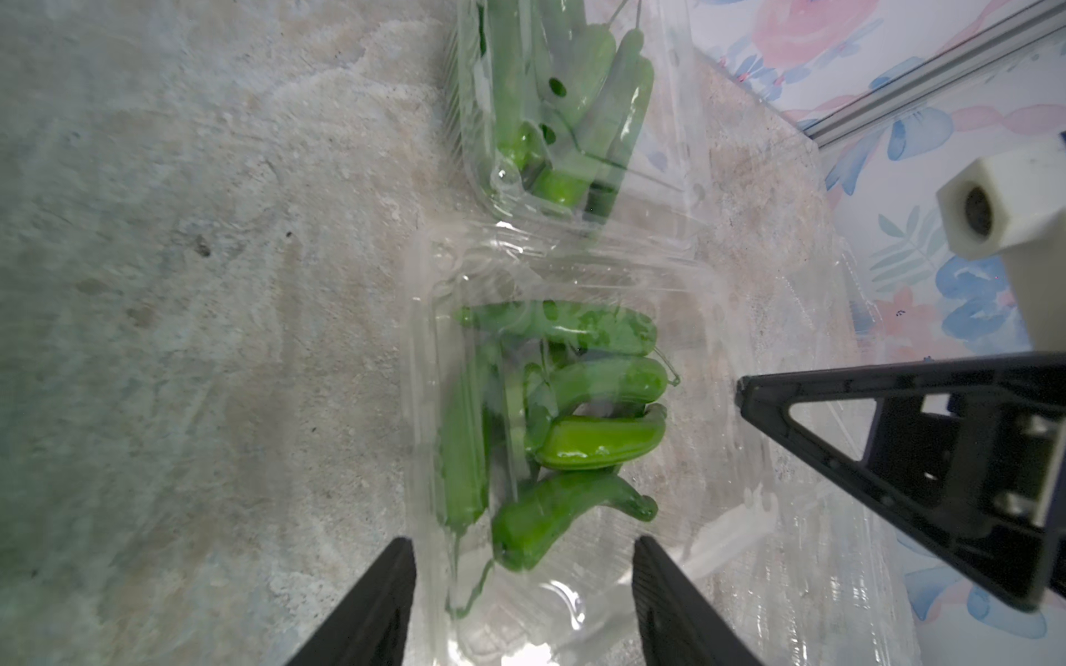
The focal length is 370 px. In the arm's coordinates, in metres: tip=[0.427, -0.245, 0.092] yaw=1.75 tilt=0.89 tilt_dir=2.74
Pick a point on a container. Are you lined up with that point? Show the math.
Container: at (557, 84)
Spot straight below the gripper: (426, 507)
Error right in the picture ≈ 0.015 m
Error up in the picture ≈ 0.144 m
Picture right, in the arm's axes = (cos(yaw), sin(yaw)) = (cos(1.75), sin(1.75)) = (-0.178, 0.984)
Picture up, in the arm's axes = (-sin(yaw), cos(yaw)) = (-0.984, -0.178)
Move = error right · picture right + error up · picture up = 0.015 · (-0.178, 0.984) + 0.144 · (-0.984, -0.178) = (-0.144, -0.011) m
Goal = tip + move = (0.427, -0.245) + (-0.144, -0.011) = (0.283, -0.256) m
Distance to move = √((-0.144)² + (-0.011)²) = 0.144 m
Lined up (within 0.02 m)? 0.144 ≥ 0.02, so no
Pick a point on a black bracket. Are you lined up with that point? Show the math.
Black bracket: at (960, 475)
Spot straight below the gripper: (426, 507)
Error right in the picture ≈ 0.128 m
Error up in the picture ≈ 0.014 m
Picture right, in the arm's axes = (cos(yaw), sin(yaw)) = (cos(1.75), sin(1.75)) = (-0.178, 0.984)
Picture up, in the arm's axes = (-sin(yaw), cos(yaw)) = (-0.984, -0.178)
Move = error right · picture right + error up · picture up = 0.128 · (-0.178, 0.984) + 0.014 · (-0.984, -0.178) = (-0.037, 0.123) m
Goal = tip + move = (0.427, -0.245) + (-0.037, 0.123) = (0.390, -0.122) m
Distance to move = √((-0.037)² + 0.123²) = 0.128 m
Lined up (within 0.02 m)? 0.128 ≥ 0.02, so no
